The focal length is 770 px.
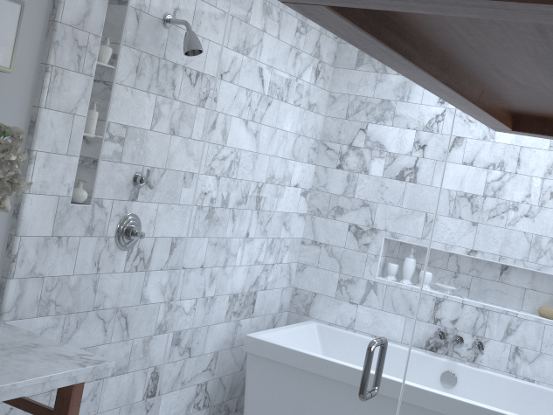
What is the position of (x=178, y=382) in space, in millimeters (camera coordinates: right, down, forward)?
(-679, 1216, 5490)

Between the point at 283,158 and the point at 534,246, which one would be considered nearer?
the point at 534,246

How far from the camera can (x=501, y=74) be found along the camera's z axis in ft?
2.22

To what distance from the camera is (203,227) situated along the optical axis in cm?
591

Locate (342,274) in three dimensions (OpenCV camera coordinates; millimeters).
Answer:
(546, 551, 6359)

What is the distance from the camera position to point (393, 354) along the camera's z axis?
5.91 m

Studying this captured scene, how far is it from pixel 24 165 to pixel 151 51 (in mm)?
3640

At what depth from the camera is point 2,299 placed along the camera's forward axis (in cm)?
295

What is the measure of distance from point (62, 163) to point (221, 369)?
192 centimetres

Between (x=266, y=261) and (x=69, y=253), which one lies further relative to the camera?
(x=266, y=261)

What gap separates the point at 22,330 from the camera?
9.12 ft

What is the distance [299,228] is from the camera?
663cm

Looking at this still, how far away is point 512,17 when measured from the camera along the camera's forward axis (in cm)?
39

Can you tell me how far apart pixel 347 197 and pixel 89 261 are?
7.57ft

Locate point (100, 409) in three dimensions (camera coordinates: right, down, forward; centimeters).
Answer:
(-115, 133, 522)

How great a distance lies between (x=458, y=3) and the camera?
1.24 ft

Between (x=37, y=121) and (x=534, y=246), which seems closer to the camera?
(x=37, y=121)

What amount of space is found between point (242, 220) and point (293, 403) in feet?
5.07

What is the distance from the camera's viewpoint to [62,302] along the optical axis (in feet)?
17.6

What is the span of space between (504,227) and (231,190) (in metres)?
2.24

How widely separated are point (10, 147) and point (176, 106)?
12.8 feet

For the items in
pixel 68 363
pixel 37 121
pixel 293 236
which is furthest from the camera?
pixel 293 236

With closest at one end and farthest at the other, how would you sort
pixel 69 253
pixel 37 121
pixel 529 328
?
pixel 37 121 < pixel 69 253 < pixel 529 328
